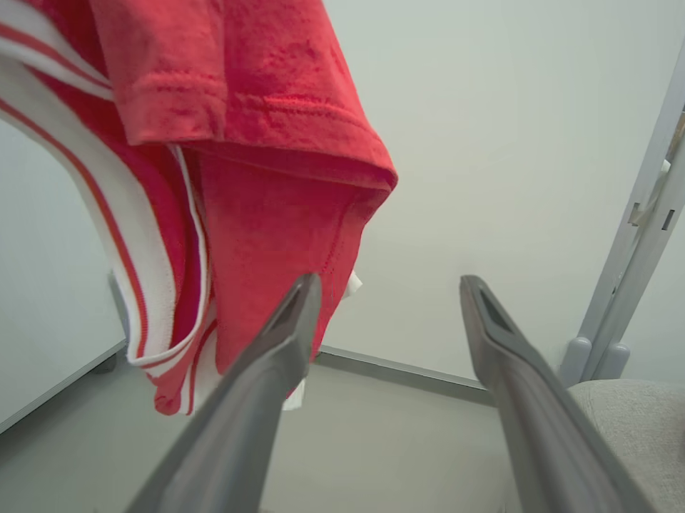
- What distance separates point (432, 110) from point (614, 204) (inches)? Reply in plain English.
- distance from point (432, 110) to point (614, 204) is roughly 13.3 inches
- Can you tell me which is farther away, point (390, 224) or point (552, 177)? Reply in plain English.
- Comparing point (390, 224) with point (552, 177), the object at greater depth is point (390, 224).
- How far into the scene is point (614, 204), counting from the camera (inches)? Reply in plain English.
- The camera sees point (614, 204) at a depth of 21.2 inches.
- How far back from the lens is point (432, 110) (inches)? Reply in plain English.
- The range from the camera to point (432, 110) is 23.6 inches.
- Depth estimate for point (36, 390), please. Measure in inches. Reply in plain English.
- By my estimate, point (36, 390) is 24.8 inches from the camera.
